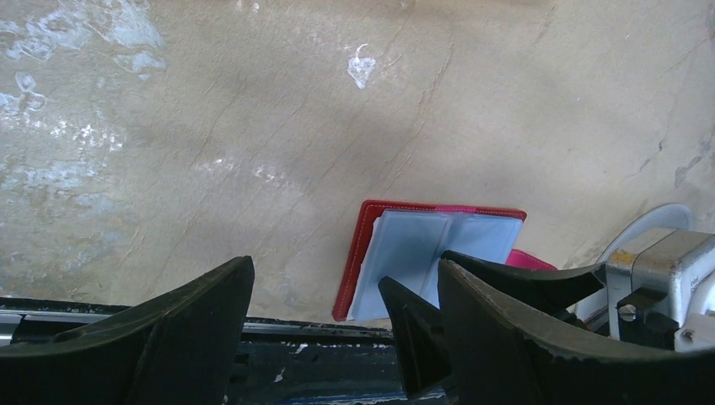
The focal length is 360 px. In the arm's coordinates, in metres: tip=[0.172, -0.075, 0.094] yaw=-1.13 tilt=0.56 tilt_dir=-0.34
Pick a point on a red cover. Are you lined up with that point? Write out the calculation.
Red cover: at (373, 208)
Where the gripper would land: (290, 187)
Gap right in the image ≈ 0.056 m
Gap up in the image ≈ -0.024 m
Image right, in the arm's axes = (cos(yaw), sin(yaw)) = (cos(-1.13), sin(-1.13)) = (0.427, -0.904)
Image up, in the arm's axes = (-sin(yaw), cos(yaw)) = (0.904, 0.427)
Move = gap right × image right + gap up × image up = 0.056 × (0.427, -0.904) + (-0.024) × (0.904, 0.427) = (0.002, -0.061) m
Goal = tip + move = (0.172, -0.075) + (0.002, -0.061) = (0.174, -0.136) m
Length of the move = √(0.002² + (-0.061)²) = 0.061 m
Lined up (within 0.02 m)? 0.061 ≥ 0.02, so no
